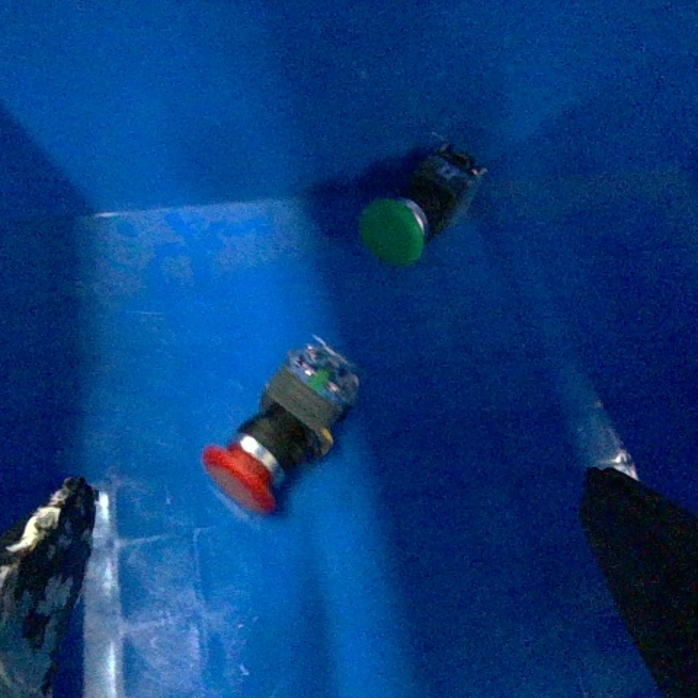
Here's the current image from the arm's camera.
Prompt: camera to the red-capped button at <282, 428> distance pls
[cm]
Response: 24 centimeters

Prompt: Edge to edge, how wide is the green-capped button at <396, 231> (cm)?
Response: 3 centimeters

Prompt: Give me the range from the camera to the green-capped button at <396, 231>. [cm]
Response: 29 centimeters

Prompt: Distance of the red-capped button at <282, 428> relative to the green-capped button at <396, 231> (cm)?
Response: 12 centimeters

